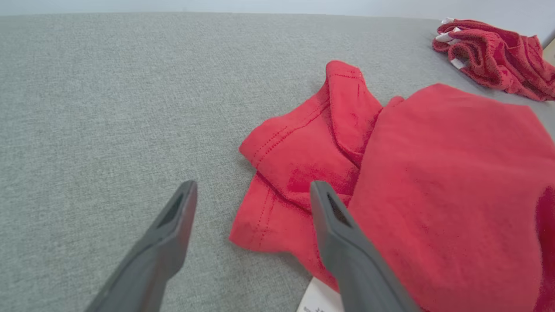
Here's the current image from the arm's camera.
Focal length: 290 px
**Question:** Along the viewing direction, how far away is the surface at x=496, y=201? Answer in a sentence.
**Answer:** Seen from the camera, the surface at x=496, y=201 lies at a depth of 144 millimetres.

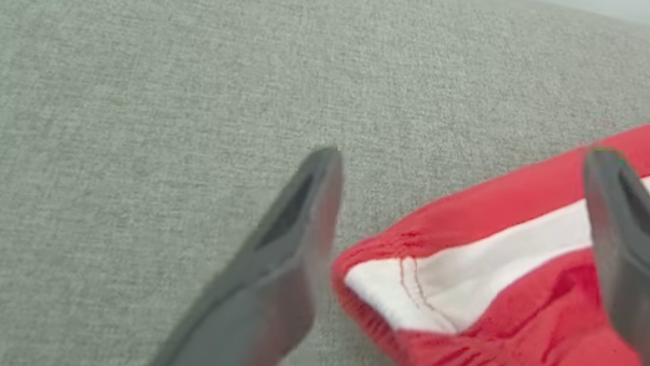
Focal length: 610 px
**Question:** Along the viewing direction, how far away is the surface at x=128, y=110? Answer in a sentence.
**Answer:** Seen from the camera, the surface at x=128, y=110 lies at a depth of 188 millimetres.

